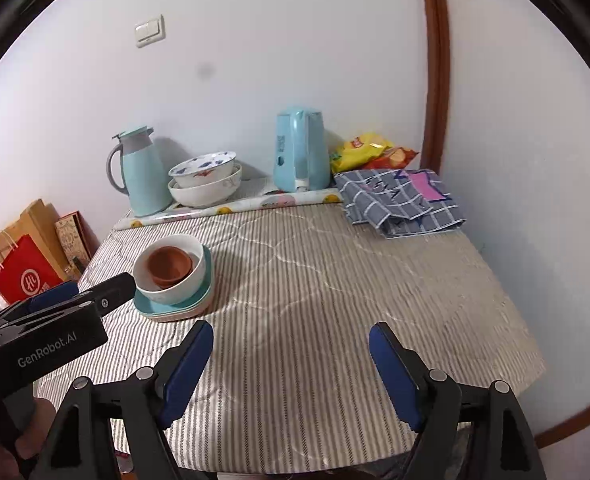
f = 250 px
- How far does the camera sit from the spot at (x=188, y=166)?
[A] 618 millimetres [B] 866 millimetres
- A
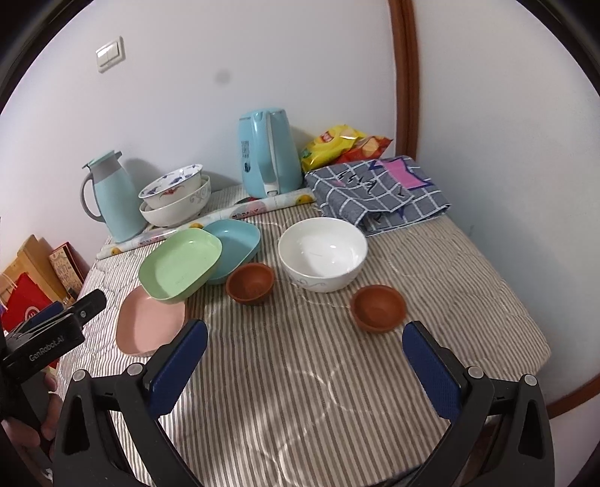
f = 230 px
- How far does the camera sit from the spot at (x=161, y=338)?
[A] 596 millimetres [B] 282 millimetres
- B
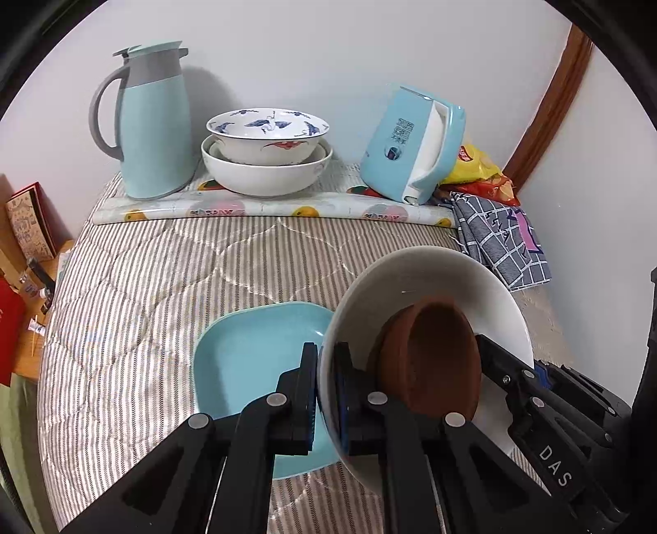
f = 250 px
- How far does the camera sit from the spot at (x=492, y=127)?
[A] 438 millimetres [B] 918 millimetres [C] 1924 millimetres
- A
